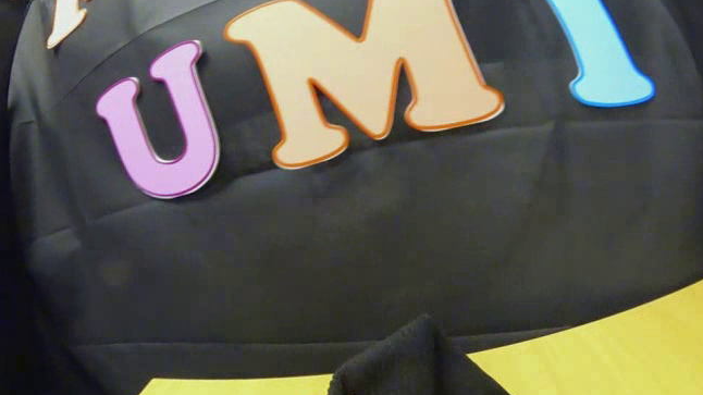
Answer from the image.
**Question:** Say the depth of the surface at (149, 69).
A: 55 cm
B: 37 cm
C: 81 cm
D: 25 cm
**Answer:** A

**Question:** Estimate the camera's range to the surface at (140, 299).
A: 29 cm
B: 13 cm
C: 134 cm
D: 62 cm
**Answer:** D

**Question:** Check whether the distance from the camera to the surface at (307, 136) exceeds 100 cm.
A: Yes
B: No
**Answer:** B

